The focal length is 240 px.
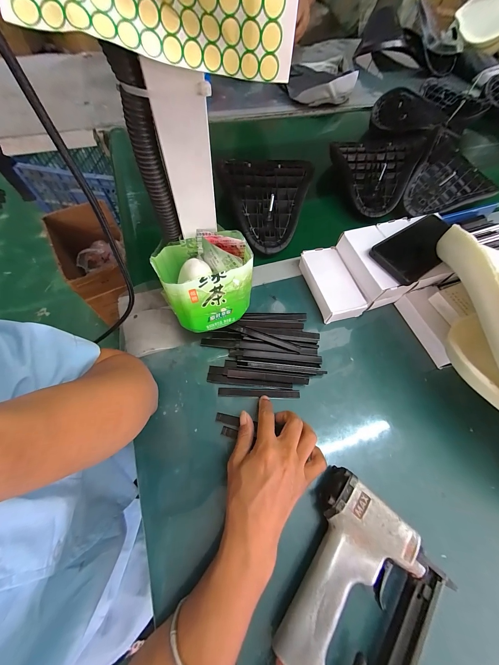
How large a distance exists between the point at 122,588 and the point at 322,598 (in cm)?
31.0

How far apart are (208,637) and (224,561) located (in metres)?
0.048

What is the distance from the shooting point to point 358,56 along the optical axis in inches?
39.05

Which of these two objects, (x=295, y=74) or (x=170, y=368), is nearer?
(x=170, y=368)

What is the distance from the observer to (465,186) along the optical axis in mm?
525

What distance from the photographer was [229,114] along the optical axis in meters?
0.685

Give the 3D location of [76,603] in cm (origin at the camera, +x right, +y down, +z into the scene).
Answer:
(-15.3, 23.9, 20.9)

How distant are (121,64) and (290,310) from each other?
307mm

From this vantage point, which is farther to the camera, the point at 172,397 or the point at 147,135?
the point at 172,397

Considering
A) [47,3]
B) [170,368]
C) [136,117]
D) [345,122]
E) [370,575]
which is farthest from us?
[345,122]

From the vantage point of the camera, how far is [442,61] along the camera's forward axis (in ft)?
3.187

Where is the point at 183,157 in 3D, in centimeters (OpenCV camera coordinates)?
(-6.2, -16.4, 22.2)

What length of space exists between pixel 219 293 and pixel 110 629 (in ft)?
1.578

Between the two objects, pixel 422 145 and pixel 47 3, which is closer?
pixel 47 3

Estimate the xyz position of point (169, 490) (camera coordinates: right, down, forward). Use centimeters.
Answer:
(-9.2, 18.1, 27.1)

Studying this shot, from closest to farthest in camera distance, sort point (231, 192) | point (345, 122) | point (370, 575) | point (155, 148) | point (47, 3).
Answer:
point (47, 3) < point (155, 148) < point (370, 575) < point (231, 192) < point (345, 122)

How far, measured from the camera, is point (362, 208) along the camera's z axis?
50.1cm

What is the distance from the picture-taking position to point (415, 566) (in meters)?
0.228

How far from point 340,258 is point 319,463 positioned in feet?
1.043

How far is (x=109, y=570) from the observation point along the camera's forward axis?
253 mm

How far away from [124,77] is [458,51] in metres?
1.473

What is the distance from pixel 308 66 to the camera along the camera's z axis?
87.2cm

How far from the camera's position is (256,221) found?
17.13 inches
